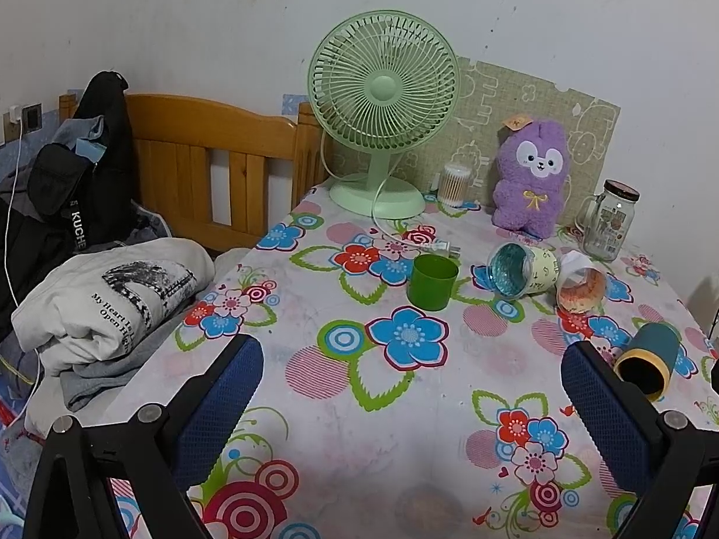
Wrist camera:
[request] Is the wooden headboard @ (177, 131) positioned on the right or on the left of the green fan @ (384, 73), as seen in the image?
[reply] Left
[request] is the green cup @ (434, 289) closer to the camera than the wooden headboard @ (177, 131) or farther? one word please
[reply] Closer
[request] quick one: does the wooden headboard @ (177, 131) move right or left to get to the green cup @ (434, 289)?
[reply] Right
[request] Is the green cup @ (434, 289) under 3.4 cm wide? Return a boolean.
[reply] False
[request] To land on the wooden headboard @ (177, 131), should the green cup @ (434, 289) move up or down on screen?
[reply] Up
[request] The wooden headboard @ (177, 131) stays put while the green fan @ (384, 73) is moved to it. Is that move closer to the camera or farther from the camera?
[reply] Farther
